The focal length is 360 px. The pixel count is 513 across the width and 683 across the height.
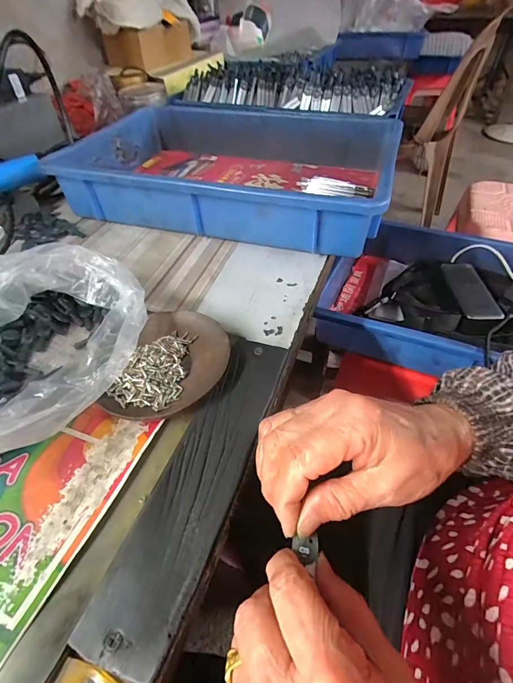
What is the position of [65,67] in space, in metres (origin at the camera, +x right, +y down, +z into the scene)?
(-0.397, -0.569, 0.746)

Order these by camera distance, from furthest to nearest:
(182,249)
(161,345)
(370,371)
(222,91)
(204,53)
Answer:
(204,53), (222,91), (370,371), (182,249), (161,345)

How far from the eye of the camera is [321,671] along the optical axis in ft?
0.406

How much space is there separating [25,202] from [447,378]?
567 millimetres

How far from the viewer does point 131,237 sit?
0.479 metres

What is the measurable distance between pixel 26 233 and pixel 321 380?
0.809 metres

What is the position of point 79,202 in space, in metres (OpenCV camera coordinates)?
(-0.243, -0.190, 0.493)

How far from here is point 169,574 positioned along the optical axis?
0.657 feet

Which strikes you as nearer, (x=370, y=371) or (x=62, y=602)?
(x=62, y=602)

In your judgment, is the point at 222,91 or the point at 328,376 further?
the point at 328,376

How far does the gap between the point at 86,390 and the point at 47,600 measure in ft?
0.412

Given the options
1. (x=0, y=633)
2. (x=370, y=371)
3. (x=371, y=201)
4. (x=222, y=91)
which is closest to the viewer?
(x=0, y=633)

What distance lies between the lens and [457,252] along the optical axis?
626mm

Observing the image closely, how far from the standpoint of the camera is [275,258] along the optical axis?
43.7 centimetres

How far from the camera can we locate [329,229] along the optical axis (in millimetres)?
393

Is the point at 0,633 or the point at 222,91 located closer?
the point at 0,633

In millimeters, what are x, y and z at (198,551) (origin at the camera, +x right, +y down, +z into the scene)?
(-34, 122, 208)

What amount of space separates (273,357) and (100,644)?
211 mm

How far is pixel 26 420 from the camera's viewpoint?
0.209m

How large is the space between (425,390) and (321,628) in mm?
443

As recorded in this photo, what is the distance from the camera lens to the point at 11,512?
0.234 m

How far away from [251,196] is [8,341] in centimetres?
27.7

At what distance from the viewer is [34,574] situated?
20.7 centimetres
